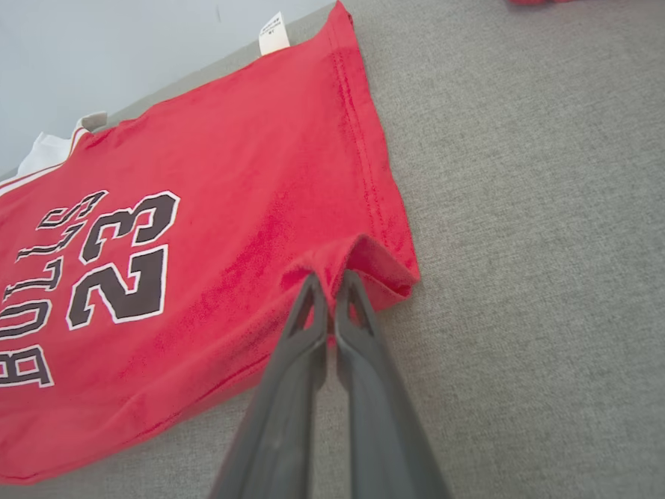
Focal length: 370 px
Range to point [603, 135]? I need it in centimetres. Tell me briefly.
Point [603, 135] sits 16.3 centimetres from the camera.
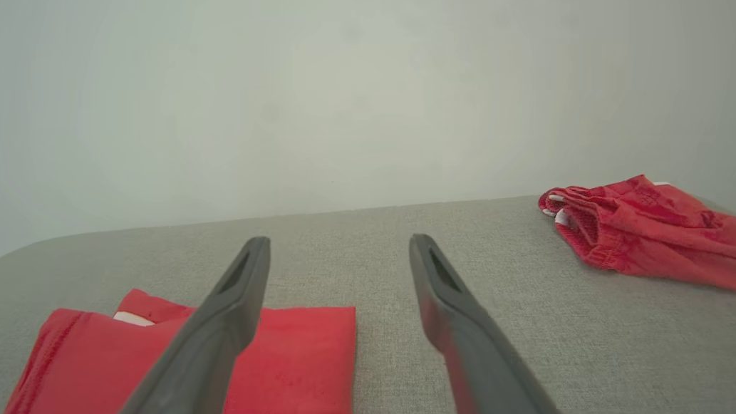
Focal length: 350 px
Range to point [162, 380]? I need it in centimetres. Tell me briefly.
Point [162, 380] sits 6.0 centimetres from the camera.
